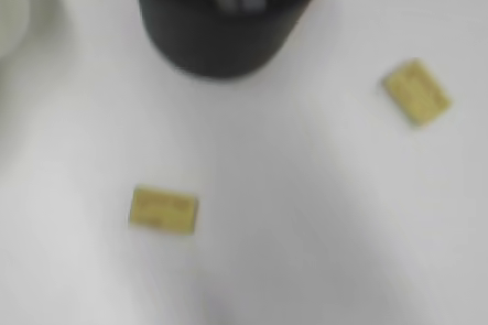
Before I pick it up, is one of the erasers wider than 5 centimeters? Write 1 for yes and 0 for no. 0
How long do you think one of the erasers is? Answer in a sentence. Taking its longest dimension, one of the erasers measures about 3.3 centimeters.
